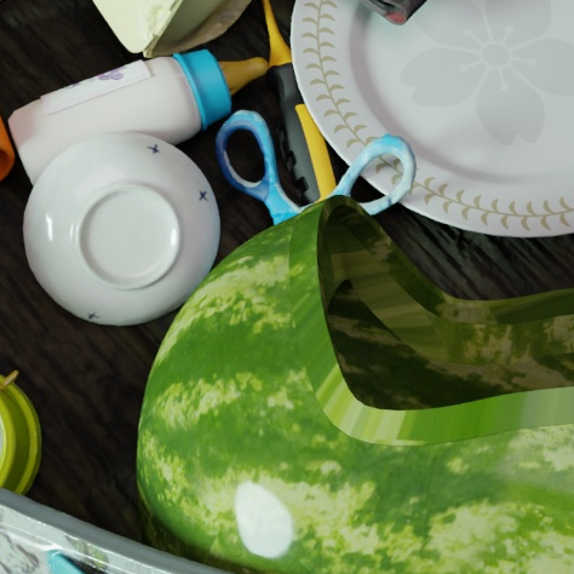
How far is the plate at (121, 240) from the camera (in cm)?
58.0
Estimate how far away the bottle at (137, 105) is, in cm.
61.3
